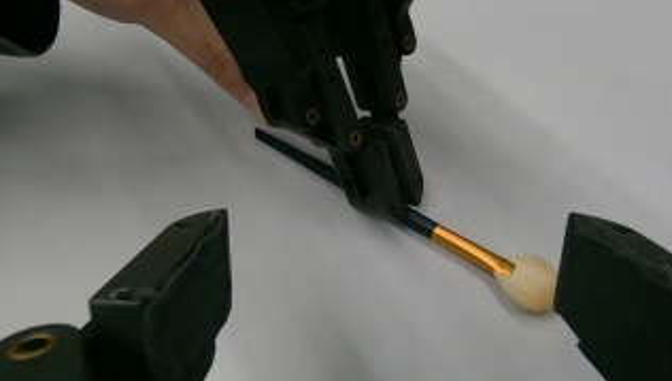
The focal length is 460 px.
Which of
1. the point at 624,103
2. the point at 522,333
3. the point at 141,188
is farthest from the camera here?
the point at 624,103

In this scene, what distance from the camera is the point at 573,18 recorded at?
29.7 cm

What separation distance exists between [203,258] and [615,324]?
75 millimetres

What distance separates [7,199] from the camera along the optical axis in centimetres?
22.4

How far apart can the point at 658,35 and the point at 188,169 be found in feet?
0.95

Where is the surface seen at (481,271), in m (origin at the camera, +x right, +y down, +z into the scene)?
(0.059, 0.033, 0.185)

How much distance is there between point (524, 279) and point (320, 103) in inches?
4.03

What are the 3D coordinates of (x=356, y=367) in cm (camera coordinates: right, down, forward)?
(0.7, 6.3, 16.3)

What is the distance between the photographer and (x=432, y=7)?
12.27 inches

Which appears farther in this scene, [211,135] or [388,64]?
[211,135]

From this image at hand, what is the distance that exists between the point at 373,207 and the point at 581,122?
127 mm

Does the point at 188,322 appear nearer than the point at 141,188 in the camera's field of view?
Yes

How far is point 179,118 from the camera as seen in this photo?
254 mm

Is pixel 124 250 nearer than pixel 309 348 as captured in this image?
No

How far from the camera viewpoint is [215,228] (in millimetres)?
84

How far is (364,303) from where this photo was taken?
0.18 meters

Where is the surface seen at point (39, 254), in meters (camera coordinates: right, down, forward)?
(-0.129, 0.028, 0.202)

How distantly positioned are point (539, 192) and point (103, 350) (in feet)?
0.63

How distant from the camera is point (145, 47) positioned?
0.30m

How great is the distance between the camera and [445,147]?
0.23m

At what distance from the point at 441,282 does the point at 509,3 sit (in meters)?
0.22

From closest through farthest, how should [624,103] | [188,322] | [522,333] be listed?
[188,322] < [522,333] < [624,103]

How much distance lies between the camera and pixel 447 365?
0.16m
